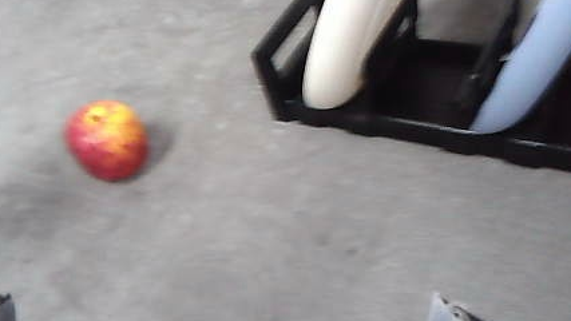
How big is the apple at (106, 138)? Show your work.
True size: about 7.7 cm
Opposite edges: (89, 103), (126, 176)
Apparent size = sqrt((126 - 89)^2 + (176 - 103)^2) = 82 px
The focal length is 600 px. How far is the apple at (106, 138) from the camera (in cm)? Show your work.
Distance from the camera = focal length * true size / apparent size = 600 * 7.7 / 82 = 56.3 cm
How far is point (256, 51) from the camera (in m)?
0.521
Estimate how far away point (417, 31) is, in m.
0.548
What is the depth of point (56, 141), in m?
0.662
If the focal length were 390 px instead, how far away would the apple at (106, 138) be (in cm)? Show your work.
Distance from the camera = focal length * true size / apparent size = 390 * 7.7 / 82 = 36.6 cm
